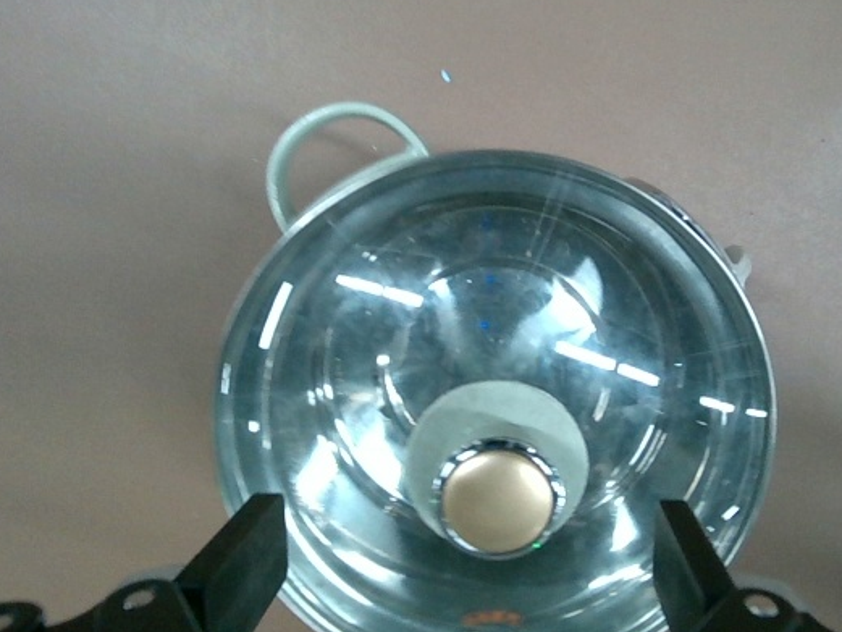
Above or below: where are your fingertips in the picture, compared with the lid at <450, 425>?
The fingertips appear below the lid at <450, 425> in the picture.
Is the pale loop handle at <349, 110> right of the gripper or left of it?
Should be left.
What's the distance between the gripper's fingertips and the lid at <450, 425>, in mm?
It's 60 mm.
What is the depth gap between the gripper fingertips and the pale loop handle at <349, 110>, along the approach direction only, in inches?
Around 4.3 in to go.
